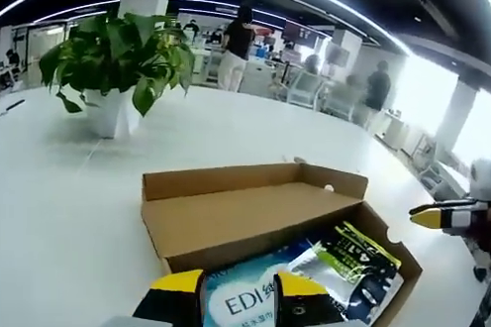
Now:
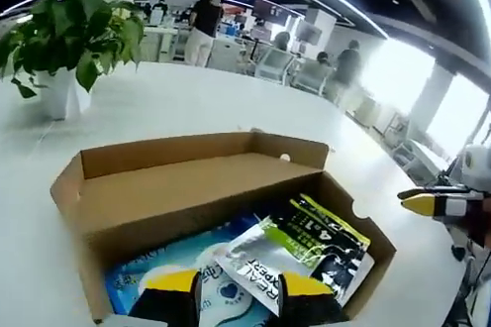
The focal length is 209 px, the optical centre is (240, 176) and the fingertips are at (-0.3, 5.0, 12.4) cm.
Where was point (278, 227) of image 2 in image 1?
[327, 250]
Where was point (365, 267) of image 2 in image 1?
[396, 284]
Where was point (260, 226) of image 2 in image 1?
[313, 250]
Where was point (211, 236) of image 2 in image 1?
[272, 258]
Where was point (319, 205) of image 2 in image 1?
[358, 231]
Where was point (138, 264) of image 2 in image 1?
[209, 281]
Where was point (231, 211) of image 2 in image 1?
[287, 237]
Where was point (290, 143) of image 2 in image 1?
[333, 174]
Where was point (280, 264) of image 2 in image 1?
[329, 281]
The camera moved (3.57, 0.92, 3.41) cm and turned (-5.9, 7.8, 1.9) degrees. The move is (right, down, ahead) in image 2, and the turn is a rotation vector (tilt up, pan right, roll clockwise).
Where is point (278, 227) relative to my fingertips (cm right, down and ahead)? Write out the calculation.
In image 1: (327, 250)
Lens distortion: too large to triangulate
Depth ≈ 21.6 cm
Right of the camera ≈ 4.1 cm
Down from the camera ≈ 5.5 cm
From the fingertips = (right, down, depth) − fingertips = (4.1, 5.5, 21.6) − (-0.3, 5.0, 12.4) = (4.4, 0.5, 9.2) cm
Between the fingers? no
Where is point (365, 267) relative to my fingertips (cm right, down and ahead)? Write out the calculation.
In image 1: (396, 284)
Lens distortion: too large to triangulate
Depth ≈ 19.4 cm
Right of the camera ≈ 14.6 cm
Down from the camera ≈ 10.5 cm
From the fingertips = (right, down, depth) − fingertips = (14.6, 10.5, 19.4) − (-0.3, 5.0, 12.4) = (14.9, 5.5, 7.0) cm
Between the fingers? no
